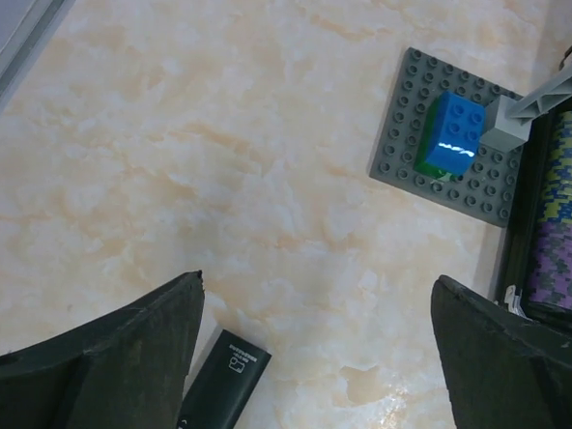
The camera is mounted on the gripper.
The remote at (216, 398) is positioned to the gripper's left.
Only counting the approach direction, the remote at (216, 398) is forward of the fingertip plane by 14 mm.
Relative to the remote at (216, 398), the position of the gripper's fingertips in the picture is higher.
